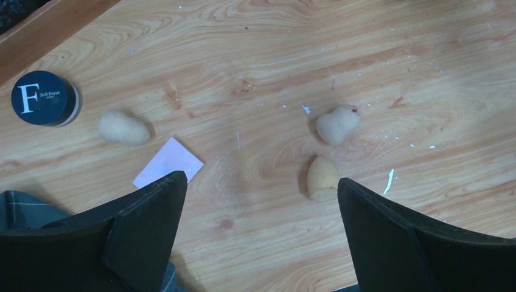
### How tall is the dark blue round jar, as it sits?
I'd say 28mm.

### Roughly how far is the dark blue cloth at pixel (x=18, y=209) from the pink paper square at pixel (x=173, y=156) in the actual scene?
Around 182mm, point to point.

